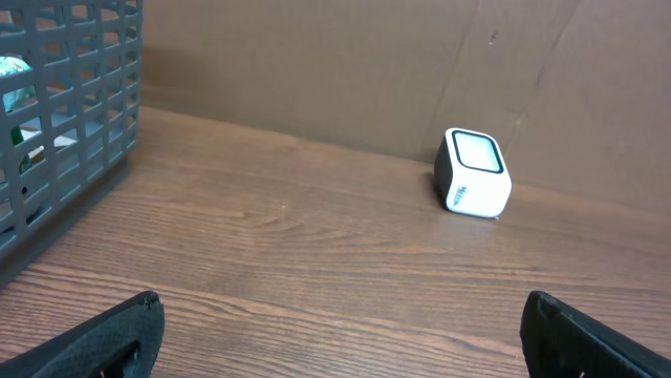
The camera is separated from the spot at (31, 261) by two hundred eighty-one millimetres.
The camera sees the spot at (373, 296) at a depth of three hundred twenty-eight millimetres.
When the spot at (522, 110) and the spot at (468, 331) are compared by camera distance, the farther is the spot at (522, 110).
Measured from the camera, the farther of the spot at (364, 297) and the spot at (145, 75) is the spot at (145, 75).
